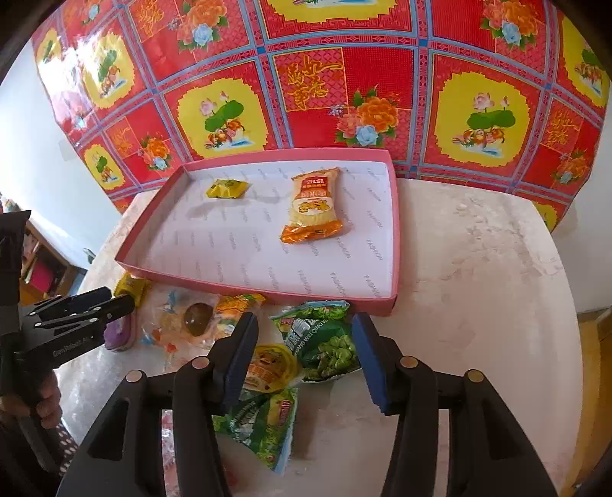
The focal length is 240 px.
What depth would a depth sensor at the camera report for the green snack packets near (325, 340) (millimetres)? -> 128
How much more distant from the viewpoint is the point at (332, 400) than the point at (410, 371) (millimetres)? -> 62
the depth at the red patterned cloth near (344, 77) (millimetres)? -> 170
Which is nearer to us in this shot, the point at (255, 167) or the point at (143, 267)? -> point at (143, 267)
Compute the depth of the point at (474, 177) in camera coordinates. Answer in millimetres. -> 218
